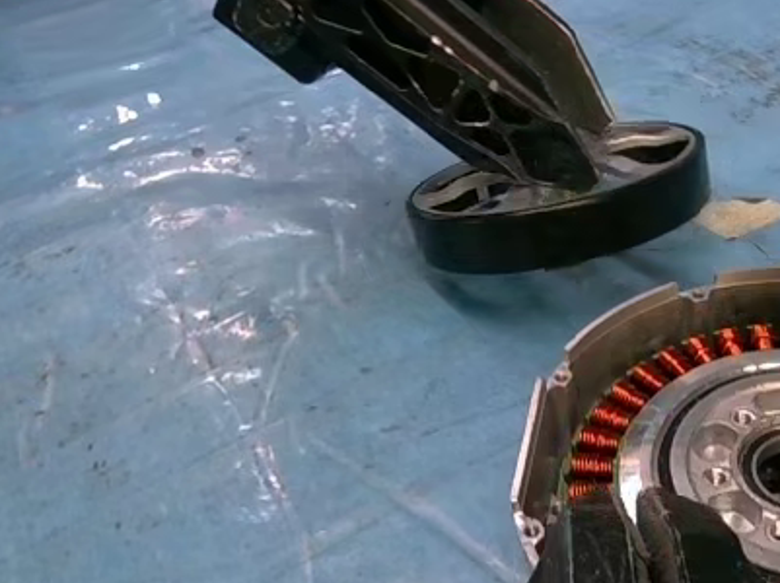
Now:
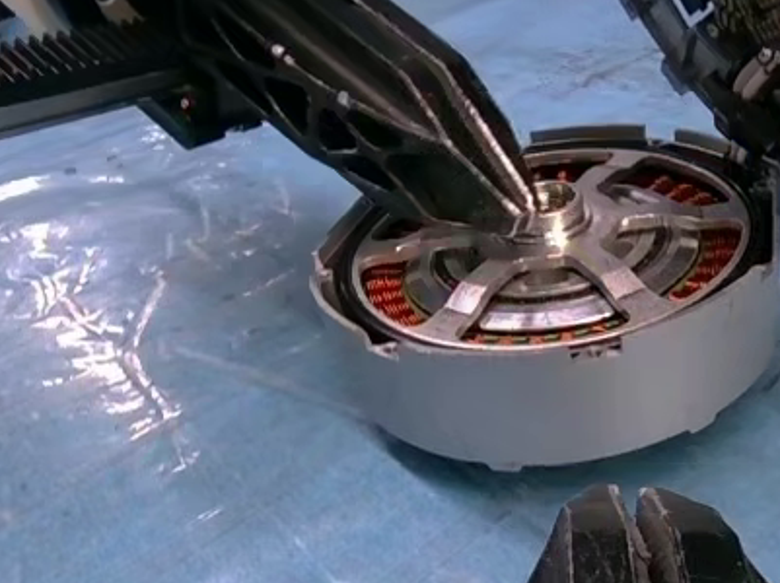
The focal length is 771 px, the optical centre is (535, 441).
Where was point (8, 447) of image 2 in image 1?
[136, 551]
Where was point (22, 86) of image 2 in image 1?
moved
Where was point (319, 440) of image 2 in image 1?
out of view
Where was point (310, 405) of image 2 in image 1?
[457, 551]
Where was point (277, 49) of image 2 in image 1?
moved
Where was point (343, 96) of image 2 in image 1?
moved
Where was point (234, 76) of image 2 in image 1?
moved
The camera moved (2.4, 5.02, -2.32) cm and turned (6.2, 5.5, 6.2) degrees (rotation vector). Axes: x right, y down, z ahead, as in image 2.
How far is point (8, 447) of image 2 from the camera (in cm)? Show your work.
In image 1: (136, 551)
Lens distortion: small
Without the rotation = (136, 551) rotated by (-6.2, -5.5, -6.2) degrees = (46, 697)
Parallax in y = 697 - 447 = 250 px
Pixels from centre = 697 - 441 = 256 px
Depth = (focal length * move down - pixels from centre * move ahead) / parallax = (771 * 5.02 - 256 * (-2.32)) / 250 = (3870.42 - (-593.92)) / 250 = 4464.34 / 250 = 17.9 cm
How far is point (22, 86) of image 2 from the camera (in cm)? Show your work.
In image 1: it moved, so can't triangulate
Depth by eye ~ 13.5 cm
